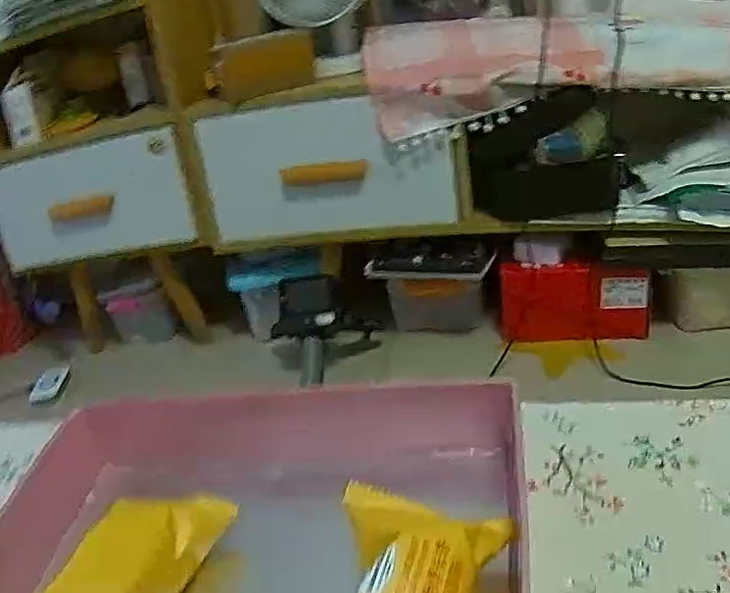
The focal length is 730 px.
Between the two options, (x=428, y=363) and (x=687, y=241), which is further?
(x=428, y=363)

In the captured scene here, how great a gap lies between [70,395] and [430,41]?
2.623ft

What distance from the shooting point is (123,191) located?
107.7cm

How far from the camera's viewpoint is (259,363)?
3.749 ft

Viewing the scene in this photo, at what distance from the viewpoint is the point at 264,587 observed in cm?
31.2

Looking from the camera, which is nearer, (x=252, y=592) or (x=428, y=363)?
(x=252, y=592)

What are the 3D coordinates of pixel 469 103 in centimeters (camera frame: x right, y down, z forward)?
(13.6, -26.1, 94.4)

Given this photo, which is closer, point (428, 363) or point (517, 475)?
point (517, 475)

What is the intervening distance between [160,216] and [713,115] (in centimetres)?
83.5

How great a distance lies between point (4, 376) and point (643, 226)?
1.128 metres

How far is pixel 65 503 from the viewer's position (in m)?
0.367

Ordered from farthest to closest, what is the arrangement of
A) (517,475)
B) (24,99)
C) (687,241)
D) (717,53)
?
(24,99) → (687,241) → (717,53) → (517,475)

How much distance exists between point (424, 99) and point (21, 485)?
0.754 metres

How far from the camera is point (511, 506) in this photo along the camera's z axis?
0.311 meters

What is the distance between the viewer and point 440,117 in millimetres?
959

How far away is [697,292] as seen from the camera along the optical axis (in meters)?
1.025

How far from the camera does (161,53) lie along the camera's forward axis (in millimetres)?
990

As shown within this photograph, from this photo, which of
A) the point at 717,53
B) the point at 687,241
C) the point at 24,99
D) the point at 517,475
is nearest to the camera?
the point at 517,475

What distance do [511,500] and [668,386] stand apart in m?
0.721

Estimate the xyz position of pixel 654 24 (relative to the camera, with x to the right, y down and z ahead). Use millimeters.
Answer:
(399, -406, 932)

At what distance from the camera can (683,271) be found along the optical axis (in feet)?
3.325

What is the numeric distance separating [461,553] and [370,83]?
0.802 meters

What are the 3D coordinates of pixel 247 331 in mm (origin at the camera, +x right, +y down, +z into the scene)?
(-202, 58, 1247)
